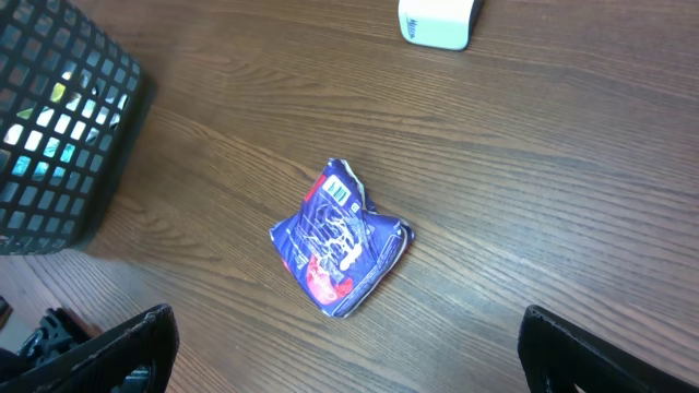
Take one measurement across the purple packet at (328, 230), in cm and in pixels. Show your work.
Actual span ≈ 12.1 cm
Edges: (301, 202), (378, 282)
Span in the image = √((378 - 301)² + (282 - 202)²) = 111 px
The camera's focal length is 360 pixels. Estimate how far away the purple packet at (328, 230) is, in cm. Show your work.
Depth = focal length × actual span / span in the image = 360 × 12.1 / 111 = 39.2 cm
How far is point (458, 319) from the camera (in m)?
0.365
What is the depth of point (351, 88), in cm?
49.1
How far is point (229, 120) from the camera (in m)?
0.554
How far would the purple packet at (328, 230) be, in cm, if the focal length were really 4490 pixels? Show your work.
Depth = focal length × actual span / span in the image = 4490 × 12.1 / 111 = 489.5 cm
